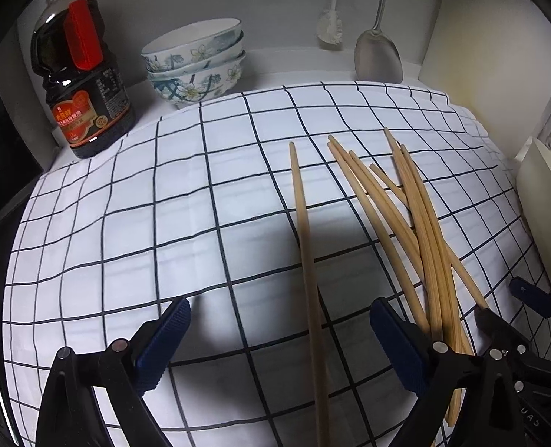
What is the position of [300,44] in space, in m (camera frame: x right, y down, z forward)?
(0.038, -0.290, 0.281)

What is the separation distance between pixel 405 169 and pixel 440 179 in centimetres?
5.0

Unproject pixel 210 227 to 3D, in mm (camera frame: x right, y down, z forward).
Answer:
(-44, 2, 148)

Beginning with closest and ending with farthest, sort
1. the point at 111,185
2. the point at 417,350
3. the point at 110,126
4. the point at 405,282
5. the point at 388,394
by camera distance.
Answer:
the point at 417,350 → the point at 388,394 → the point at 405,282 → the point at 111,185 → the point at 110,126

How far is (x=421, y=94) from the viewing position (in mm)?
252

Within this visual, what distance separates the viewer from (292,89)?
225 mm

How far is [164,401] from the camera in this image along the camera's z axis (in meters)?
0.086

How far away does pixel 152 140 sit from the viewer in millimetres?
191

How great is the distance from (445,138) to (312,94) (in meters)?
0.186

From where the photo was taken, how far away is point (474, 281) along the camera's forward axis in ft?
0.405

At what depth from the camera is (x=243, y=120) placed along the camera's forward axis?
203 mm

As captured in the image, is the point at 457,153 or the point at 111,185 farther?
the point at 457,153

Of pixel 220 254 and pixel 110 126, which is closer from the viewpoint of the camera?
pixel 220 254

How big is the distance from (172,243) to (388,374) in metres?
0.159

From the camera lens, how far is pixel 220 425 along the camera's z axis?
81mm

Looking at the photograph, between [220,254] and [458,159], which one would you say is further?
[458,159]

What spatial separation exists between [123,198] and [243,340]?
0.149m

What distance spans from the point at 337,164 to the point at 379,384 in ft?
0.543

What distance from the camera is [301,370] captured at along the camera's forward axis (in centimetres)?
10.1

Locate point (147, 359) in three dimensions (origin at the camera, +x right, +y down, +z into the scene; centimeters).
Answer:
(-4.7, 4.8, 6.2)

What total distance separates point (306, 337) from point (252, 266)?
52 mm

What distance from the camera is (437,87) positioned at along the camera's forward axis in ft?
1.080

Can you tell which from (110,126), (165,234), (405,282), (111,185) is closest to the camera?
(405,282)
